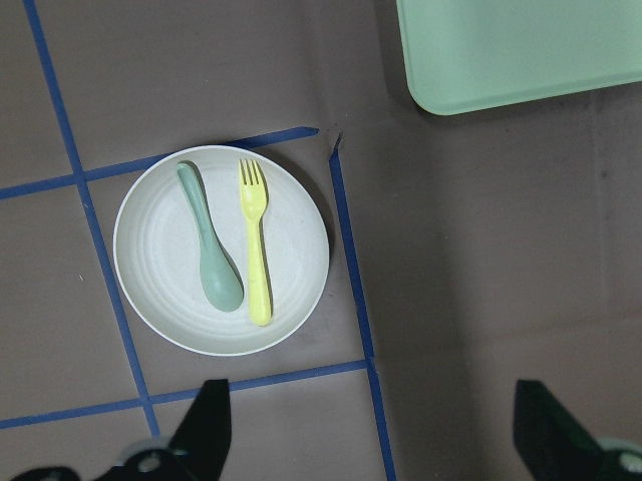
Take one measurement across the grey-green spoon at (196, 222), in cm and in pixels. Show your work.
Real span ≈ 14.6 cm
Opposite edges: (176, 169), (231, 310)
Span in the image = sqrt((231 - 176)^2 + (310 - 169)^2) = 151 px
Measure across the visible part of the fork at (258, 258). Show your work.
Real span ≈ 15.8 cm
Opposite edges: (251, 161), (263, 324)
Span in the image = sqrt((263 - 251)^2 + (324 - 161)^2) = 163 px
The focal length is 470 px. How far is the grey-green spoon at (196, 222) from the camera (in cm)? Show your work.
Depth = focal length * real span / span in the image = 470 * 14.6 / 151 = 45.4 cm
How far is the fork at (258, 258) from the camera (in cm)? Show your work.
Depth = focal length * real span / span in the image = 470 * 15.8 / 163 = 45.6 cm
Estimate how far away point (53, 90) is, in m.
0.42
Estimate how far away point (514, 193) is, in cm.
44.3
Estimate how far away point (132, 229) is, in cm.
43.7
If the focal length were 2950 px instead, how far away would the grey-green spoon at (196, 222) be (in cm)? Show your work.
Depth = focal length * real span / span in the image = 2950 * 14.6 / 151 = 285.2 cm
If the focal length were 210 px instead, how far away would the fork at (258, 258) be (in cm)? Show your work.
Depth = focal length * real span / span in the image = 210 * 15.8 / 163 = 20.4 cm
